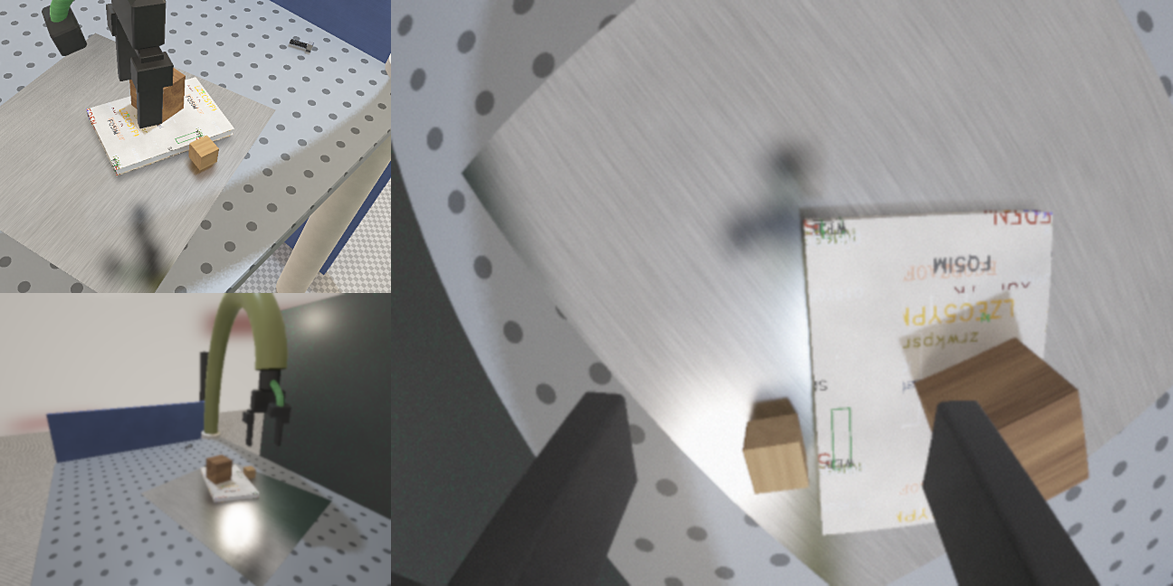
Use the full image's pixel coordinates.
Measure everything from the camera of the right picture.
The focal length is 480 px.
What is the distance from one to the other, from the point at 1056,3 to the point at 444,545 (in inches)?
27.04

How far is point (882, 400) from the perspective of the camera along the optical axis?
0.733 ft

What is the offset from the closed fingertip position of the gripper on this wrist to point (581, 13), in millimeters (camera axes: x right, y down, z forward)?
(-96, -164, 92)

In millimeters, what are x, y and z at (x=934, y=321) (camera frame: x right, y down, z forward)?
(69, 13, 213)

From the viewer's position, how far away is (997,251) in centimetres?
20.4

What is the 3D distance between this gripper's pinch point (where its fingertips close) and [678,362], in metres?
0.145

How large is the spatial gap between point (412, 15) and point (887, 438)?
0.349 metres

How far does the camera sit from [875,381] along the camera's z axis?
221mm

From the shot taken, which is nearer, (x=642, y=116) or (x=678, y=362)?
(x=642, y=116)

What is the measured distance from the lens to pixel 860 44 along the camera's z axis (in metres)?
0.193

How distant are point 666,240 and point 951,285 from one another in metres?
0.131

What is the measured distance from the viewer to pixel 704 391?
23.7 centimetres

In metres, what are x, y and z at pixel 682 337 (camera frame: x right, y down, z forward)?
(-0.048, 0.022, 0.230)

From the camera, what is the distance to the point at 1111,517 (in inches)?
10.44

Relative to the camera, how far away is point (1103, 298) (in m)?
0.222

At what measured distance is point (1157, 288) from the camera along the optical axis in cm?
22.0

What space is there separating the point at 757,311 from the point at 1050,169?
0.159 meters

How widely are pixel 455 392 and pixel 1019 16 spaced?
0.668 meters

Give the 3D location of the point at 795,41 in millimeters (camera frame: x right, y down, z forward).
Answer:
(6, -111, 193)

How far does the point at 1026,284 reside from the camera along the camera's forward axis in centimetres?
20.8

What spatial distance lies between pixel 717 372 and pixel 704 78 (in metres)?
0.138
